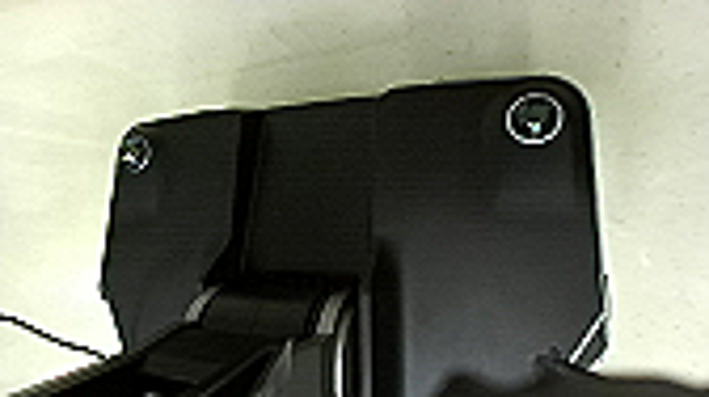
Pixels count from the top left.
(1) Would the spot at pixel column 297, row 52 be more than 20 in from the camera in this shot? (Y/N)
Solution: Y
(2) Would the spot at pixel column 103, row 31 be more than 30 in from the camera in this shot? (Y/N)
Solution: Y
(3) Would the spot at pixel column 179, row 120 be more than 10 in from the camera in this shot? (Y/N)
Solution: Y
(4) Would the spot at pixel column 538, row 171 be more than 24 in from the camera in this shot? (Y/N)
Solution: N
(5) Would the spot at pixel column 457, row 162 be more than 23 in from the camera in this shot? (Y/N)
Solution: N
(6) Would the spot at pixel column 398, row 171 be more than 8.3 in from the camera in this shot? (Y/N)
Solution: Y
